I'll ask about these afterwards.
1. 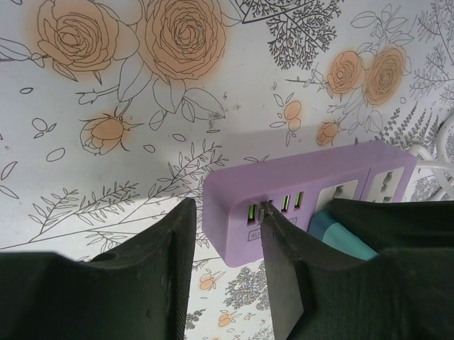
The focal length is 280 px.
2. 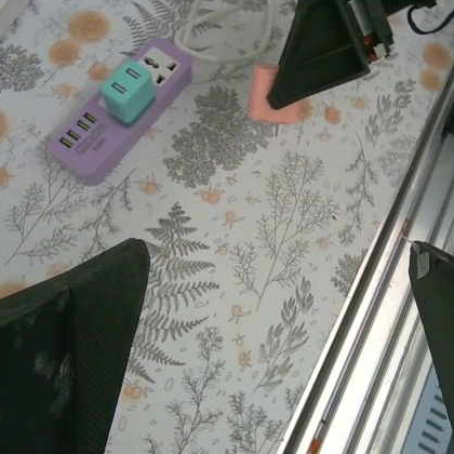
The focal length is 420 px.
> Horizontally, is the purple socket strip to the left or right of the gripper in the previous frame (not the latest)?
right
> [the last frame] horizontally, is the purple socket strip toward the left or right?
left
